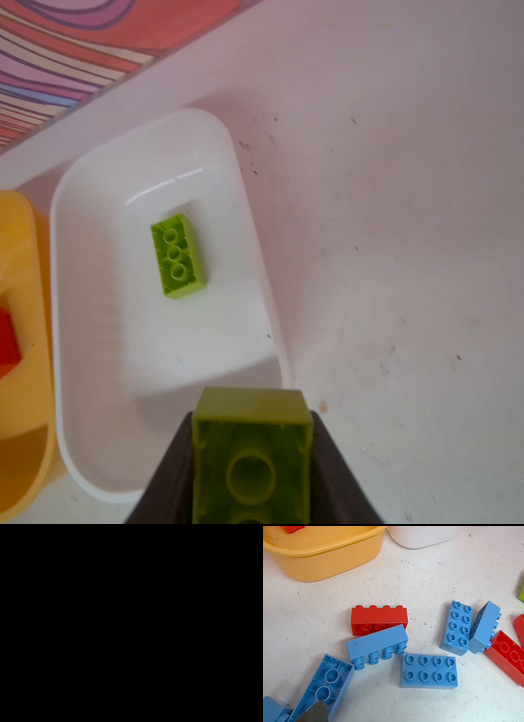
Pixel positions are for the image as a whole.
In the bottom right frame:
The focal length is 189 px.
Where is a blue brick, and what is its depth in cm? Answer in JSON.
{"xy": [428, 671], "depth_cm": 21.0}
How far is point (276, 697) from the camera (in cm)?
18.5
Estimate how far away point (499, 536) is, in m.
0.404
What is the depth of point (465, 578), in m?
0.321
